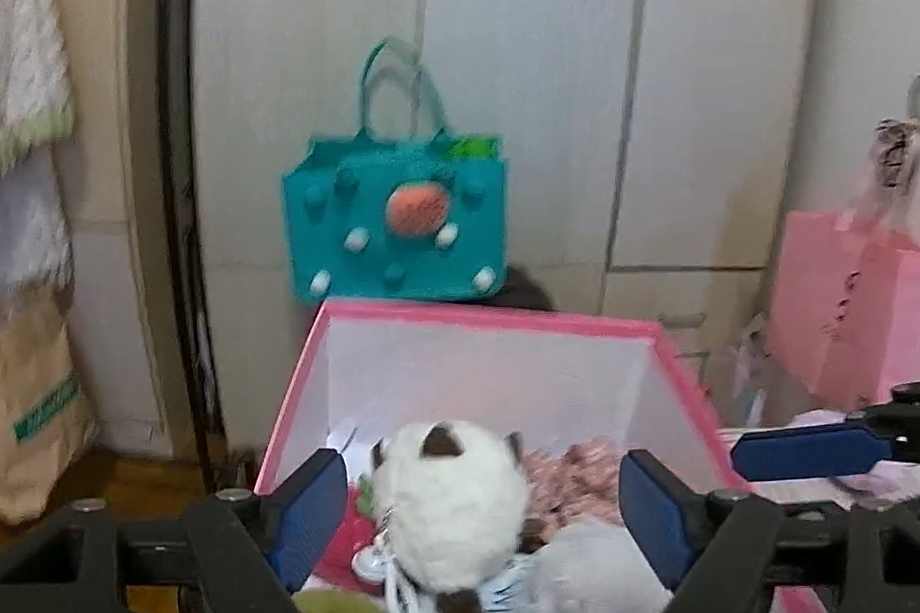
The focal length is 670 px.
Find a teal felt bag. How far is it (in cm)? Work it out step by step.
Location: (397, 230)
Endpoints: (292, 171), (505, 168)
Size in pixels = √((505 − 292)² + (171 − 168)²) = 213 px
True size ≈ 27.9 cm
Distance = focal length × true size / size in pixels = 670 × 27.9 / 213 = 87.8 cm
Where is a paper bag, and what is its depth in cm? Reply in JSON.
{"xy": [5, 408], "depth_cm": 87.3}
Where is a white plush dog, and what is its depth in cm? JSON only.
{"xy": [451, 515], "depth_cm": 28.7}
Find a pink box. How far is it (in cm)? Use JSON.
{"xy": [486, 319], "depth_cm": 39.1}
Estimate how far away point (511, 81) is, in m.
1.00
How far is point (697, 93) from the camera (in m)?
1.06
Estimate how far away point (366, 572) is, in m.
0.29
